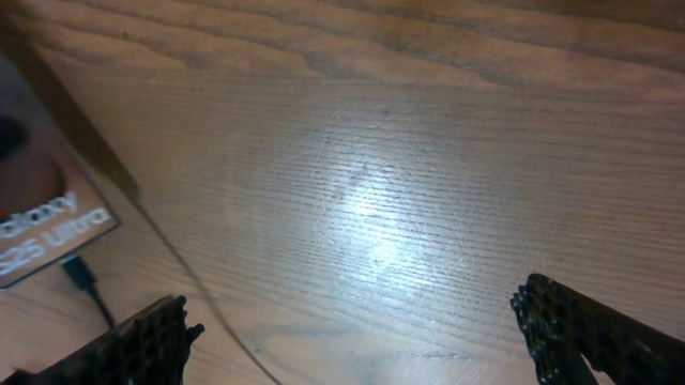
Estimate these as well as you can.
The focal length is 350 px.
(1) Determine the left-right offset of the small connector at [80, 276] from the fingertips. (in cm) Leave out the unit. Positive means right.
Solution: -25
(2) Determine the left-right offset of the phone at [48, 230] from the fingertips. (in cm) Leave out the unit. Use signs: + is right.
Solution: -18
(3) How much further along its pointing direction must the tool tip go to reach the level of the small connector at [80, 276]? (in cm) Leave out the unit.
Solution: 19
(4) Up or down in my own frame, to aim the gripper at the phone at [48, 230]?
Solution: down
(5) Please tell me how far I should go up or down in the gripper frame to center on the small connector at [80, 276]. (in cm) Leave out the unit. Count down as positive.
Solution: 14
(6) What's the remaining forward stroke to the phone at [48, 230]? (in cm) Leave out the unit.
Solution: 11
